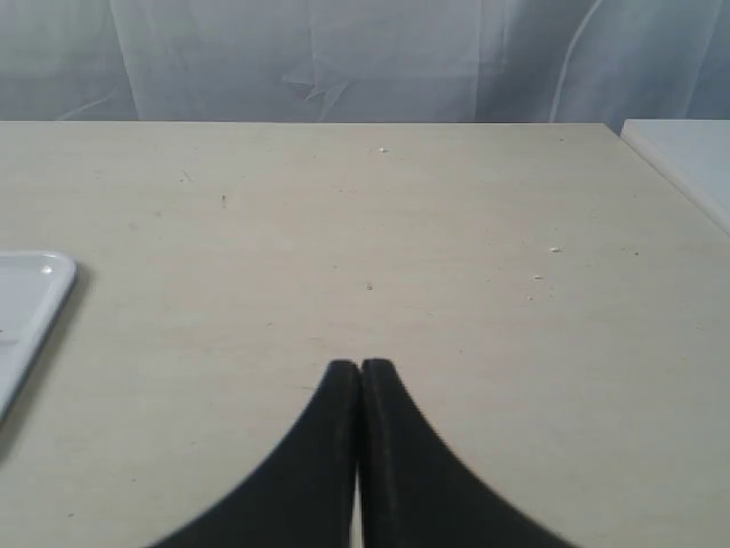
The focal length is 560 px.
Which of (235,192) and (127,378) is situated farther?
(235,192)

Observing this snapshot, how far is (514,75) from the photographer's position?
0.79 m

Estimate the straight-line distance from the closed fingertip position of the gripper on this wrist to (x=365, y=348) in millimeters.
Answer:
252

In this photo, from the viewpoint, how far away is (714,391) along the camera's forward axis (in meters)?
0.35

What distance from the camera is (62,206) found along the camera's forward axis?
50.7 centimetres

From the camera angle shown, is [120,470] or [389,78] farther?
[389,78]

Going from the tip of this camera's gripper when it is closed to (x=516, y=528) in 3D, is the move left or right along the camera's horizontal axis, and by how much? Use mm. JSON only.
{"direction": "right", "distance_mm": 17}

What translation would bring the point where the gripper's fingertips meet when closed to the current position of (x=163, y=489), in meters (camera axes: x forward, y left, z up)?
(0.166, 0.100, -0.089)

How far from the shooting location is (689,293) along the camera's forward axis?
430mm

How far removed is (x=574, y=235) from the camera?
49.3 cm

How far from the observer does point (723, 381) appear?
0.36m

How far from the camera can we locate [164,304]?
0.40m

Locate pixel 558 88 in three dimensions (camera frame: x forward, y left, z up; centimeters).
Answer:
(80.0, -27.5, 22.8)

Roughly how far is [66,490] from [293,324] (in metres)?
0.16

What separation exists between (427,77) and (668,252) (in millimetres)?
426

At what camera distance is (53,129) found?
64.5cm

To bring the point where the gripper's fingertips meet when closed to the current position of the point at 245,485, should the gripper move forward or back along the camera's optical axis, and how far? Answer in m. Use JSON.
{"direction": "back", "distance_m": 0.048}

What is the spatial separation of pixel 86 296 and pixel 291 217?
0.18 m

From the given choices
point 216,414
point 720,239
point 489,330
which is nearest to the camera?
point 216,414

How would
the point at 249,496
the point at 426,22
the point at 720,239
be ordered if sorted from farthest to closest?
the point at 426,22 → the point at 720,239 → the point at 249,496

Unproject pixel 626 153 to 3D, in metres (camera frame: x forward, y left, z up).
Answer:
(0.638, -0.297, 0.109)

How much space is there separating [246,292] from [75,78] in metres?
0.54

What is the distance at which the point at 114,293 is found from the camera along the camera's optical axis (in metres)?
0.41

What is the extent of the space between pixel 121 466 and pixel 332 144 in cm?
42.1

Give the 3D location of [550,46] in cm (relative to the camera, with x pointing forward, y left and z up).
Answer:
(76.6, -25.3, 27.5)

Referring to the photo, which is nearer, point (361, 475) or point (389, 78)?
point (361, 475)

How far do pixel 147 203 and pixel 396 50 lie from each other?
0.41 metres
